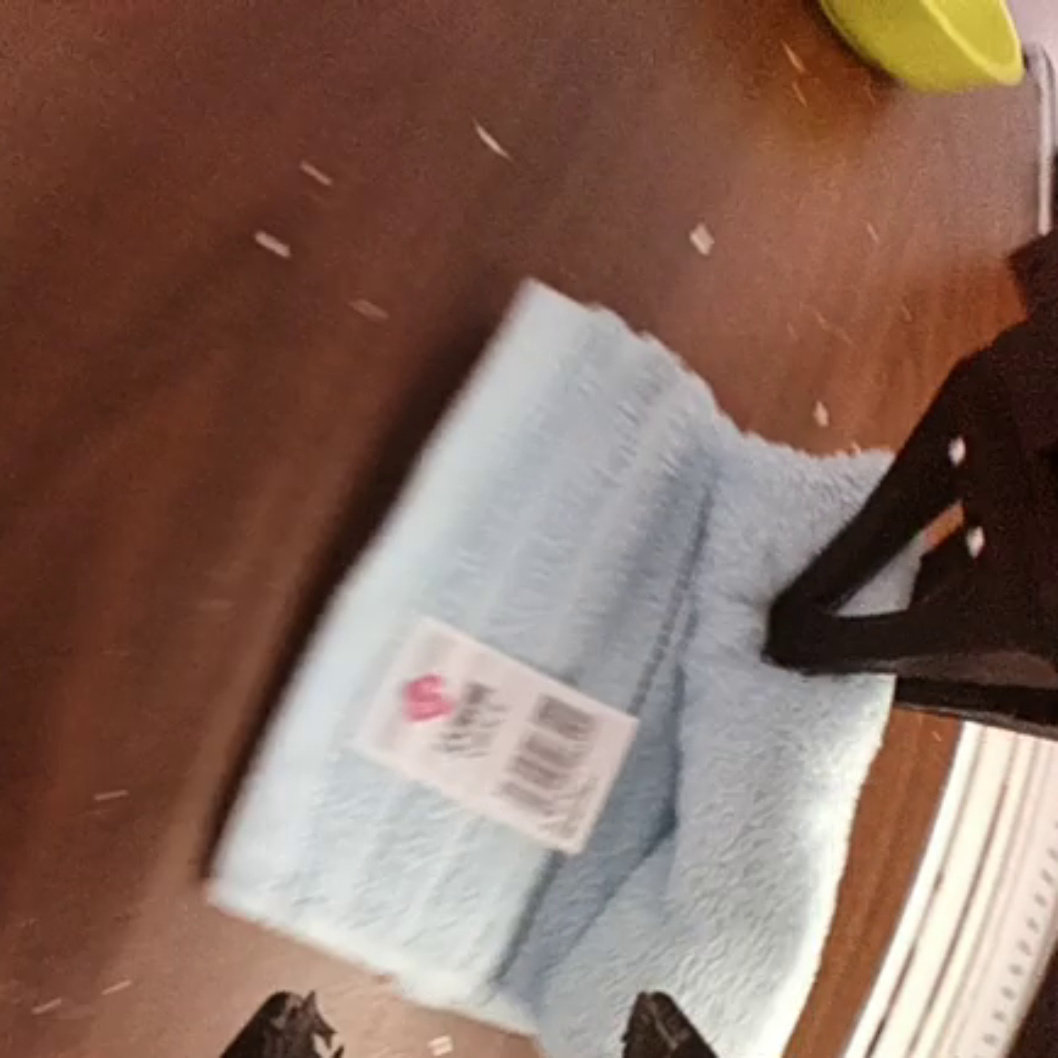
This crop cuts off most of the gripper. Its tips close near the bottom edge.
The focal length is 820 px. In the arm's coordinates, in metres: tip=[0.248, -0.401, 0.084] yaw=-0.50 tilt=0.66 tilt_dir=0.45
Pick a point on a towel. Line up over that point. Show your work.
Towel: pixel (591, 522)
Spot straight below the gripper: (334, 907)
Offset right in the picture ≈ 0.053 m
Offset up in the picture ≈ 0.079 m
Picture right, in the arm's axes = (cos(yaw), sin(yaw)) = (cos(-0.50), sin(-0.50)) = (0.878, -0.479)
Picture up, in the arm's axes = (-sin(yaw), cos(yaw)) = (0.479, 0.878)
Move = offset right × picture right + offset up × picture up = 0.053 × (0.878, -0.479) + 0.079 × (0.479, 0.878) = (0.084, 0.044) m
New position = tip + move = (0.248, -0.401) + (0.084, 0.044) = (0.332, -0.357) m
Distance to move = √(0.084² + 0.044²) = 0.095 m
Lined up already (within 0.02 m)? 0.095 ≥ 0.02, so no
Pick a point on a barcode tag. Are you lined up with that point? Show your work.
Barcode tag: pixel (466, 720)
Spot straight below the gripper: (334, 907)
Offset right in the picture ≈ 0.026 m
Offset up in the picture ≈ 0.038 m
Picture right, in the arm's axes = (cos(yaw), sin(yaw)) = (cos(-0.50), sin(-0.50)) = (0.878, -0.479)
Picture up, in the arm's axes = (-sin(yaw), cos(yaw)) = (0.479, 0.878)
Move = offset right × picture right + offset up × picture up = 0.026 × (0.878, -0.479) + 0.038 × (0.479, 0.878) = (0.041, 0.021) m
New position = tip + move = (0.248, -0.401) + (0.041, 0.021) = (0.289, -0.380) m
Distance to move = √(0.041² + 0.021²) = 0.046 m
Lined up (within 0.02 m)? 0.046 ≥ 0.02, so no
